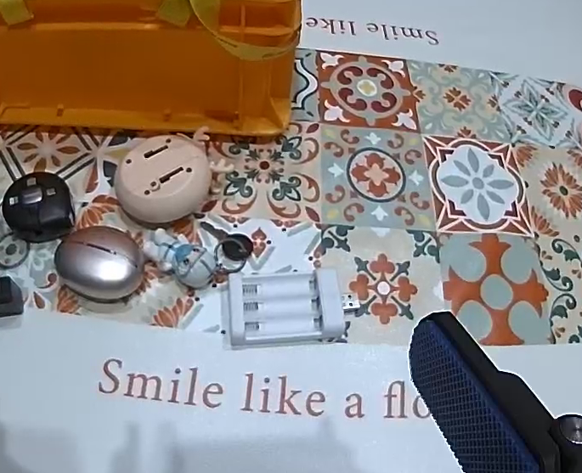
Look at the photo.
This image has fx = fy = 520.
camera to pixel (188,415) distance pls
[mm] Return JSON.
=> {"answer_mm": 313}
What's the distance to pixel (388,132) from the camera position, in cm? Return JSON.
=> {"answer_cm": 44.8}
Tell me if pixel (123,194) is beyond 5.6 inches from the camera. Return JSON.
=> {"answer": true}
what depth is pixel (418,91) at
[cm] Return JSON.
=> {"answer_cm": 48.2}
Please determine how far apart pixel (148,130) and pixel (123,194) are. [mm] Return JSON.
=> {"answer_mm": 89}
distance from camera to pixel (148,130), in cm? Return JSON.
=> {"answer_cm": 42.3}
